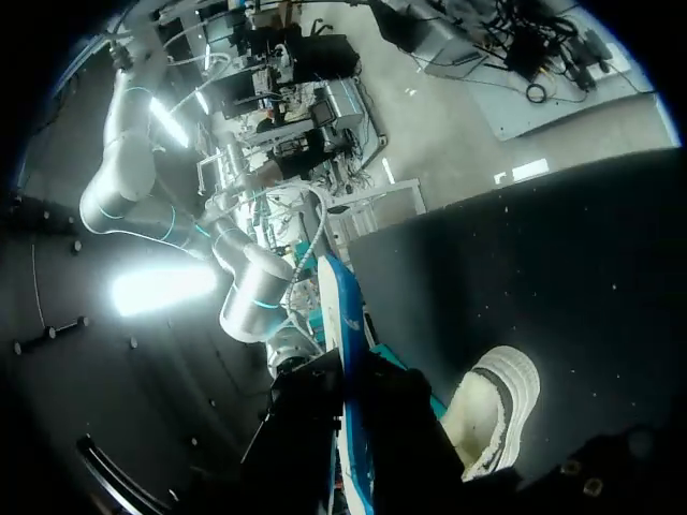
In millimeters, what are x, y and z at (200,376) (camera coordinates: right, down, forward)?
(-1879, 1394, 2110)

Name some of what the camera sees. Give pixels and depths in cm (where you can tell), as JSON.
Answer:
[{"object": "insole", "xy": [341, 343]}, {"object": "shoe", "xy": [496, 410], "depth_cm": 13.9}]

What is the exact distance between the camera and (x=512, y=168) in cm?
67.5

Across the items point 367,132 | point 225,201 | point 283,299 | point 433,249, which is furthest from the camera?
point 367,132

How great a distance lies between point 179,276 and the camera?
1990 millimetres

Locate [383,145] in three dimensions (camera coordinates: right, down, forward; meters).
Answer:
(0.254, -0.924, 1.580)

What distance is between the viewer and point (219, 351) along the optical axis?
277.4cm

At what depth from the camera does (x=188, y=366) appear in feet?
6.515

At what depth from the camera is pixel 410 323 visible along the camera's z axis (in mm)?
416

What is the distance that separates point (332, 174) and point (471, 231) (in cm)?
291.5

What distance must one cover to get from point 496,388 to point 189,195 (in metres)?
4.383

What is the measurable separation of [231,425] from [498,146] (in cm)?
373.6

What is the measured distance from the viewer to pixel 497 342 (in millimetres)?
183

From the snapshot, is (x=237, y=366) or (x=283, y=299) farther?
(x=237, y=366)

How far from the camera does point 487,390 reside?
5.65 inches

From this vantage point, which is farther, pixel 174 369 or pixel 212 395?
pixel 212 395

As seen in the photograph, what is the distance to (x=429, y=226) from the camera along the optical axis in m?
0.247

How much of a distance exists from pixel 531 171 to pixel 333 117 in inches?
56.25
